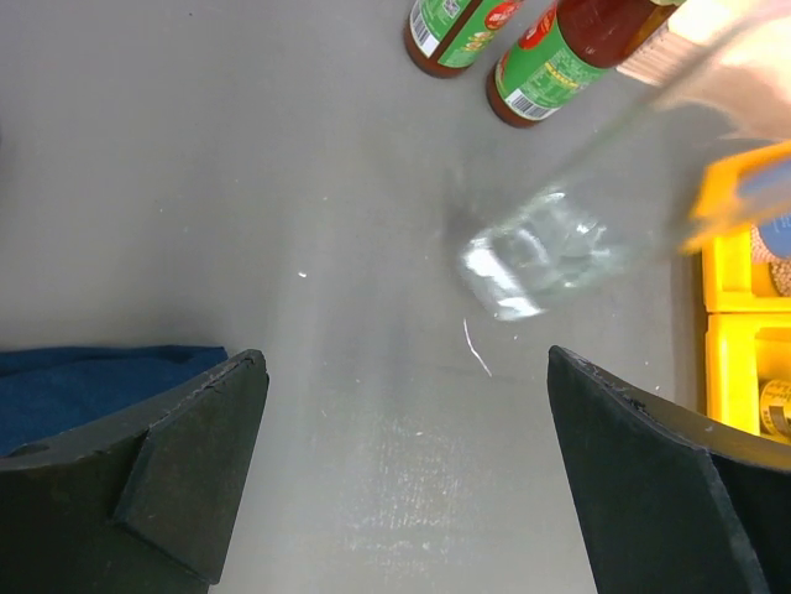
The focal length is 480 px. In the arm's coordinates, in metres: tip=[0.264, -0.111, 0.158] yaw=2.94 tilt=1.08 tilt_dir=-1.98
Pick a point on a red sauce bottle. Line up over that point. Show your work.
Red sauce bottle: at (581, 37)
Where the gripper would land: (318, 369)
Gap right in the picture: about 0.119 m
Gap up in the picture: about 0.176 m
Picture right, in the arm's axes = (cos(yaw), sin(yaw)) = (cos(2.94), sin(2.94)) = (-0.980, 0.200)
Picture up, in the arm's axes = (-sin(yaw), cos(yaw)) = (-0.200, -0.980)
Move = gap right * picture right + gap up * picture up = 0.119 * (-0.980, 0.200) + 0.176 * (-0.200, -0.980) = (-0.152, -0.149) m
New position = tip + move = (0.264, -0.111) + (-0.152, -0.149) = (0.112, -0.260) m
Distance to move = sqrt((-0.152)^2 + (-0.149)^2) = 0.213 m
Lined up to begin with (within 0.02 m)? 0.213 >= 0.02, so no
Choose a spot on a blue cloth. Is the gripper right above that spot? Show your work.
Blue cloth: at (56, 390)
Where the gripper would land: (318, 369)
Gap right in the picture: about -0.122 m
Gap up in the picture: about -0.012 m
Picture right, in the arm's axes = (cos(yaw), sin(yaw)) = (cos(2.94), sin(2.94)) = (-0.980, 0.200)
Picture up, in the arm's axes = (-sin(yaw), cos(yaw)) = (-0.200, -0.980)
Move = gap right * picture right + gap up * picture up = -0.122 * (-0.980, 0.200) + (-0.012) * (-0.200, -0.980) = (0.122, -0.013) m
New position = tip + move = (0.264, -0.111) + (0.122, -0.013) = (0.386, -0.124) m
Distance to move = sqrt(0.122^2 + (-0.013)^2) = 0.123 m
Lined up (within 0.02 m)? 0.123 >= 0.02, so no
